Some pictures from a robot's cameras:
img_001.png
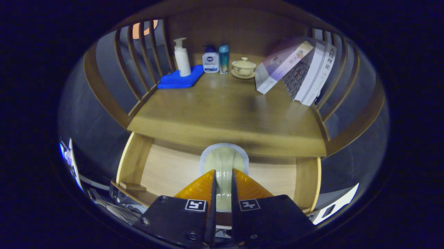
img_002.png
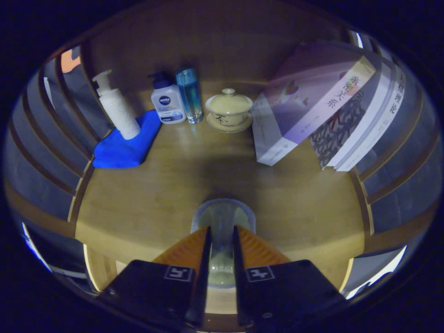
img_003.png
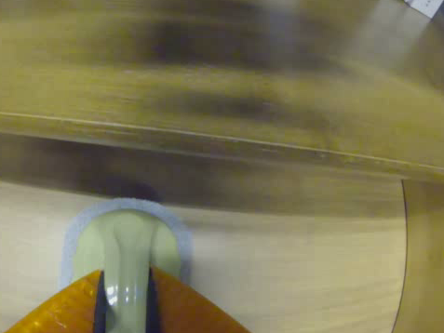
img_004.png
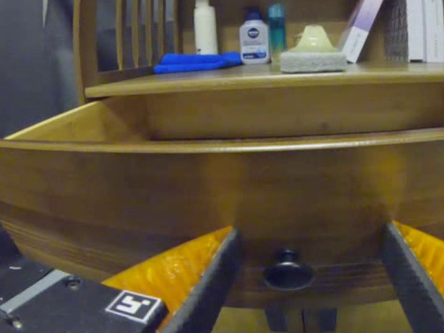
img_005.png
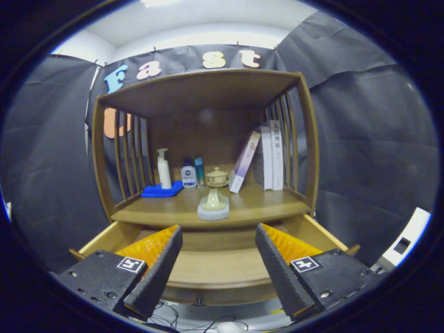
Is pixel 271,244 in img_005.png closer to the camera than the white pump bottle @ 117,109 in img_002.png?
yes
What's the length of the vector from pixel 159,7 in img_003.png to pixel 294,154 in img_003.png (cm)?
8.3 cm
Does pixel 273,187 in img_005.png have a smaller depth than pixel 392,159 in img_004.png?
no
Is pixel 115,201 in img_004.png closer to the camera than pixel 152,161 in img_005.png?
yes
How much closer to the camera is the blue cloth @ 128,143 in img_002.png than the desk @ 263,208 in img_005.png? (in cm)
10.1 cm
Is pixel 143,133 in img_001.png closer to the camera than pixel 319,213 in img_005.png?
yes
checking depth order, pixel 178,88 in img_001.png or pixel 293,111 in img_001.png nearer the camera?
pixel 293,111 in img_001.png
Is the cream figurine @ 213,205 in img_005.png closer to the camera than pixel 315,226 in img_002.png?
no
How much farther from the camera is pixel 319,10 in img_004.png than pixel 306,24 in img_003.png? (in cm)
40.8 cm
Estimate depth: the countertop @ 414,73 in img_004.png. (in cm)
26.4 cm
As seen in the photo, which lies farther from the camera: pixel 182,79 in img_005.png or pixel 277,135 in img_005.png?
pixel 277,135 in img_005.png
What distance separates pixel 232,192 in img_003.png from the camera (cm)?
18.2 cm
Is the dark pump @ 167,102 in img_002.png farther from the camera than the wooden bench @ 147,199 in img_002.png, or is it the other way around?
the dark pump
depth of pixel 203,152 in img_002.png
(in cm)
24.6 cm
